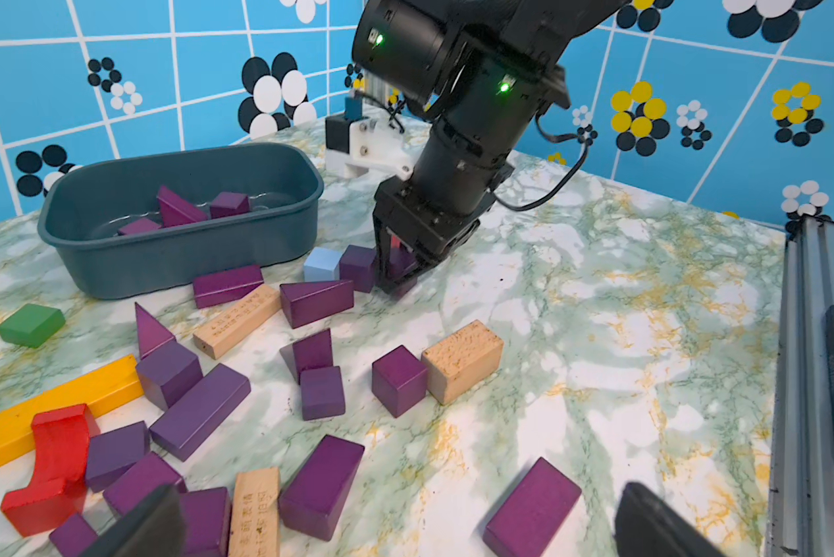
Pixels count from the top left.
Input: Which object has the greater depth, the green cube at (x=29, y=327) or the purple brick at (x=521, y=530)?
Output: I think the green cube.
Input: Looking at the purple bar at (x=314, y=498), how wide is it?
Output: I'd put it at 3.2 cm.
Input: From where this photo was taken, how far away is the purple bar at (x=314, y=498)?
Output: Looks like 24.6 cm.
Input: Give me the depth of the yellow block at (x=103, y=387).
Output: 30.6 cm or so.
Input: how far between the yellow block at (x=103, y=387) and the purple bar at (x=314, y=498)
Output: About 17.2 cm.
